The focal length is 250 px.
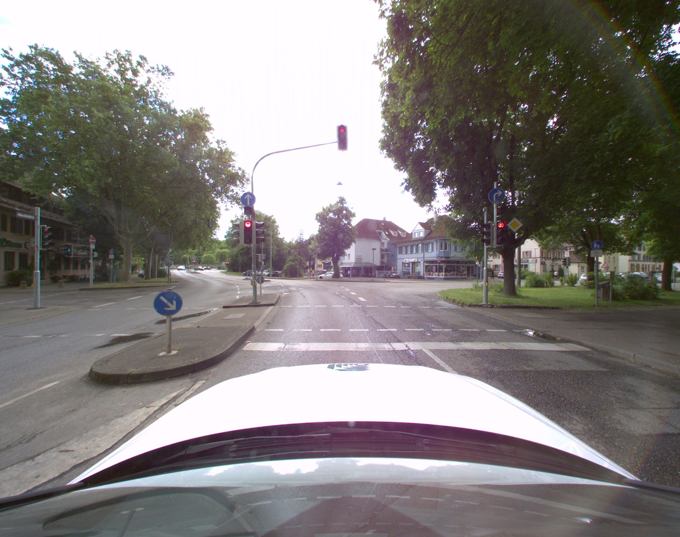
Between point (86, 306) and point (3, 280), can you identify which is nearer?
point (86, 306)

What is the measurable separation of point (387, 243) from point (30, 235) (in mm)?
53984

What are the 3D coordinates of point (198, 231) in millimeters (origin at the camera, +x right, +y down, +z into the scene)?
(-20439, -4918, 35452)

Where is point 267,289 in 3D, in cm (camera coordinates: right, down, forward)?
(-595, 167, 1955)

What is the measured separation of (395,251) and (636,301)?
4917cm

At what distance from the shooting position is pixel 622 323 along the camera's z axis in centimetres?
749

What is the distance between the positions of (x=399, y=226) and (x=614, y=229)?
43.3m

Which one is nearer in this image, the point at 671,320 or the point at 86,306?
the point at 671,320

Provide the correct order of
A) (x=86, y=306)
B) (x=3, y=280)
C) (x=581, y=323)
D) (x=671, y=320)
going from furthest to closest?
(x=3, y=280) > (x=86, y=306) > (x=671, y=320) > (x=581, y=323)

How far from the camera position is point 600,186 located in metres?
8.77

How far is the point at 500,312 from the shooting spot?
9052 mm

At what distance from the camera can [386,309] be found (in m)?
9.49

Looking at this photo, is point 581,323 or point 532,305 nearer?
point 581,323

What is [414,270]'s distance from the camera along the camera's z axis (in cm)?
5041

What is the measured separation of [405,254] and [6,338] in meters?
50.7

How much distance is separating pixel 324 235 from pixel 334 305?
25.4m

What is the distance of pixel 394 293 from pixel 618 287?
11645mm

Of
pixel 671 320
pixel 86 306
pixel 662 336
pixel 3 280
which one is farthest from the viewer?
pixel 3 280

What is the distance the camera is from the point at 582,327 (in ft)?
21.9

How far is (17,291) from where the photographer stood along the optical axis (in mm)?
18415

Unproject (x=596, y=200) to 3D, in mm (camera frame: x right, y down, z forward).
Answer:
(8898, -2330, 9000)

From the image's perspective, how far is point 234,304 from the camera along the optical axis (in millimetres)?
10741

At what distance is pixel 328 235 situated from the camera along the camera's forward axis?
37084mm
